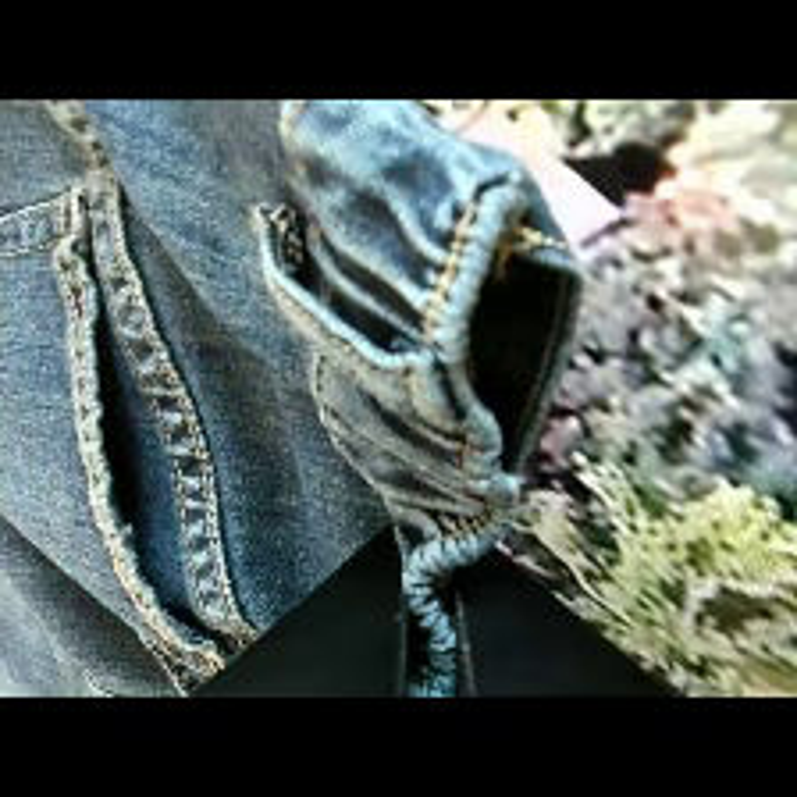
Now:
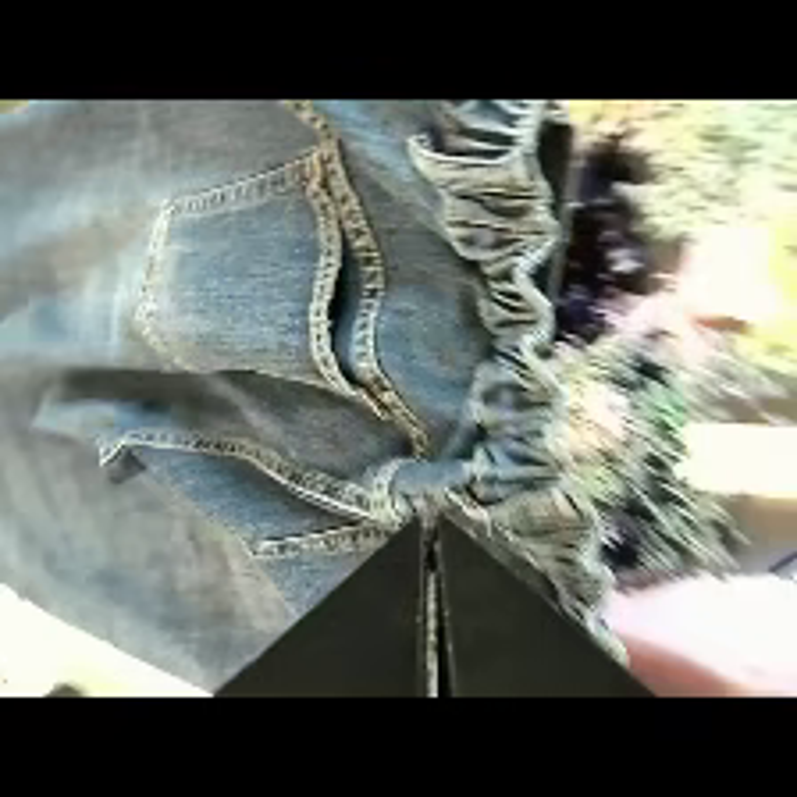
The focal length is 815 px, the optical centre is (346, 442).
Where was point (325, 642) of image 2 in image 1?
on the gripper
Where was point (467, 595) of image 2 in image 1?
on the gripper
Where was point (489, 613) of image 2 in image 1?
on the gripper
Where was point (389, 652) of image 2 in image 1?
on the gripper
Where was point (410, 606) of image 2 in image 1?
on the gripper
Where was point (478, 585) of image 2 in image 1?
on the gripper
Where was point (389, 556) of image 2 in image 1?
on the gripper
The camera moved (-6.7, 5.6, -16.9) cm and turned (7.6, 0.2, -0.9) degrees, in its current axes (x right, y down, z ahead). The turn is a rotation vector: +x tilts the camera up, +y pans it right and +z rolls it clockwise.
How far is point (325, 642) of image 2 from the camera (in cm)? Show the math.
Same point in image 1: it moves with the camera, so can't triangulate
Depth ≈ 11.0 cm
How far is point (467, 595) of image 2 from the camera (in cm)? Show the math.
Same point in image 1: it moves with the camera, so can't triangulate
Depth ≈ 12.6 cm
